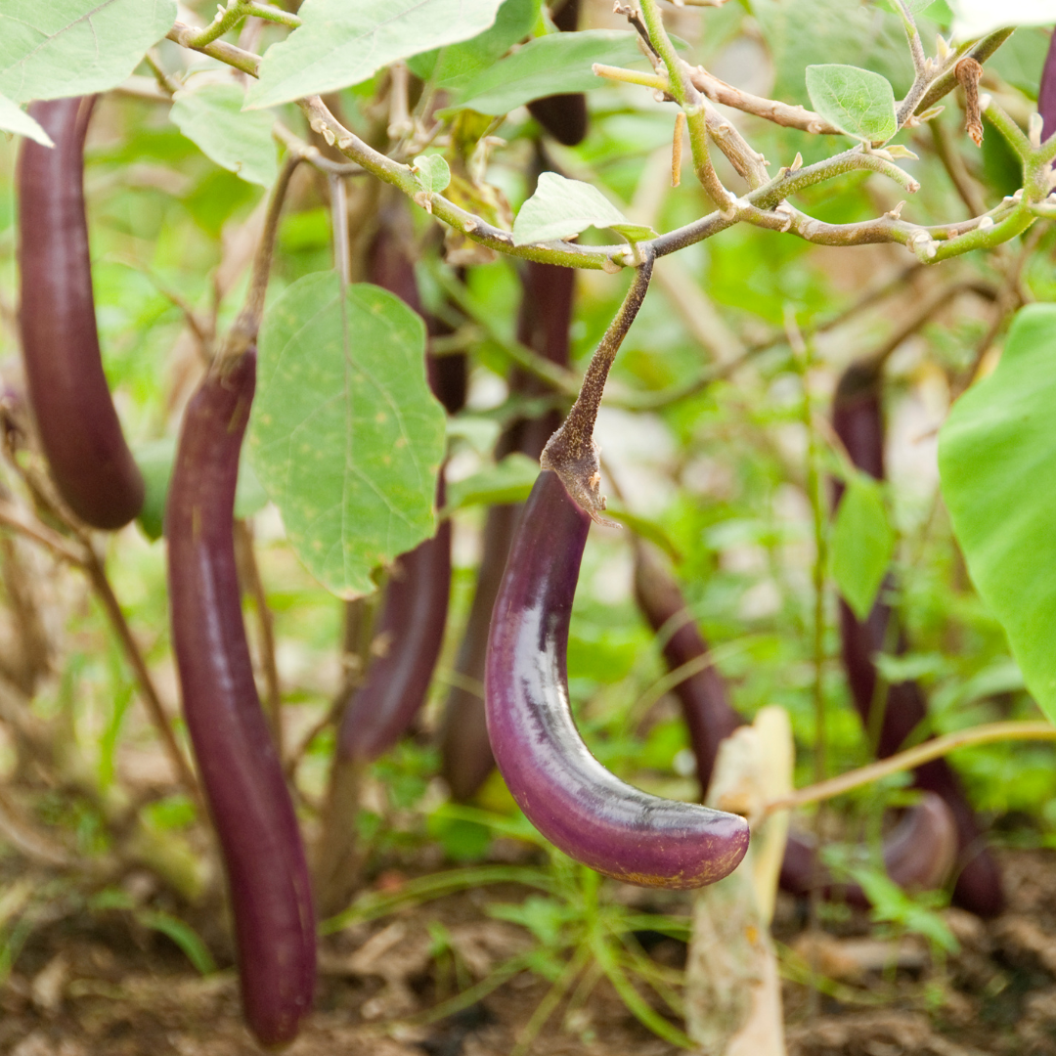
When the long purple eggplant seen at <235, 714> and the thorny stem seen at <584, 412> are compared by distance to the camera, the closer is the thorny stem.
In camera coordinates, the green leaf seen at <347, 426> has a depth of 0.571 m.
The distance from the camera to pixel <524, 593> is 0.484 m.
